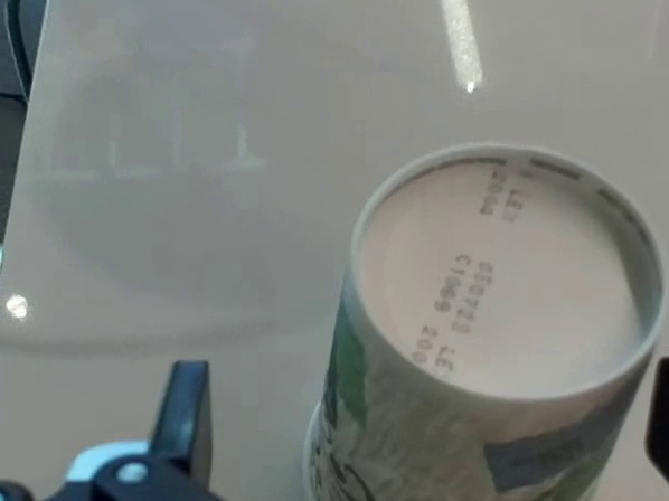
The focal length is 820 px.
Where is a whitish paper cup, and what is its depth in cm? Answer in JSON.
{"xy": [502, 293], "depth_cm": 15.6}
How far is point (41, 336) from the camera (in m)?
0.29
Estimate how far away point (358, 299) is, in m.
0.16
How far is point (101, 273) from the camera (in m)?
0.30
